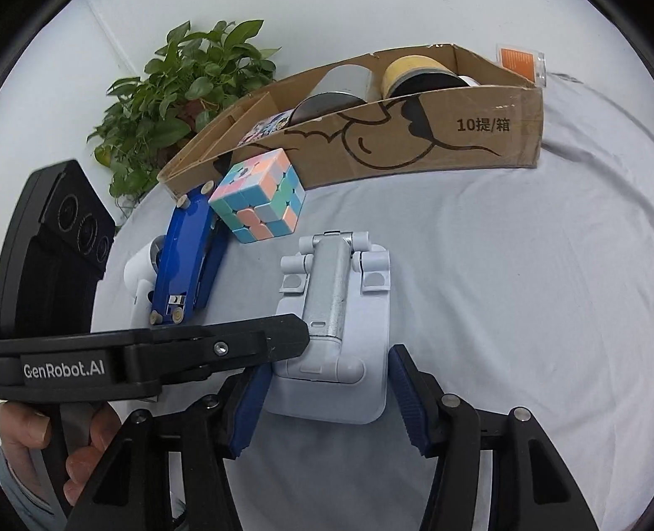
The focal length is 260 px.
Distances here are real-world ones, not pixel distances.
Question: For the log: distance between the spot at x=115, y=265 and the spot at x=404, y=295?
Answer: Approximately 55.3cm.

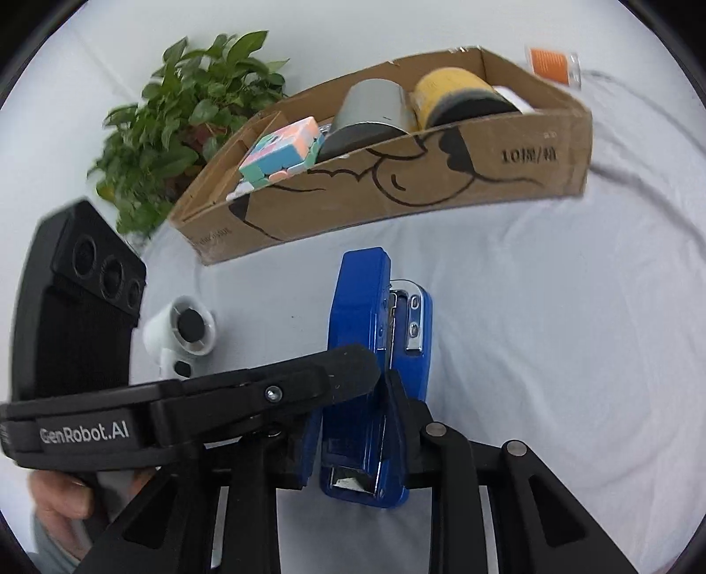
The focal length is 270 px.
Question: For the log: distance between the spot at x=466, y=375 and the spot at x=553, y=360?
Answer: Approximately 5.8cm.

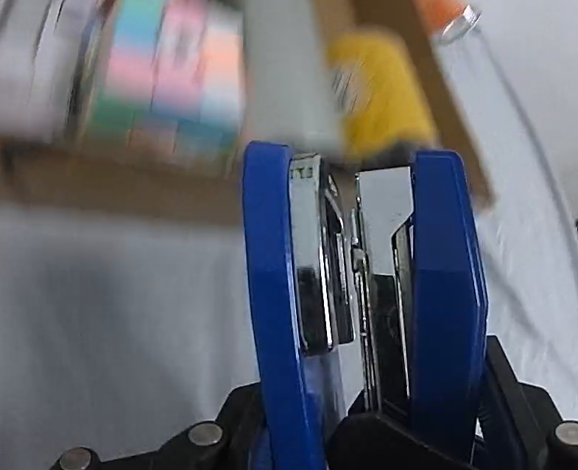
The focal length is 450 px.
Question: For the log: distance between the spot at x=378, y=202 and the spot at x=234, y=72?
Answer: Approximately 17.2cm.

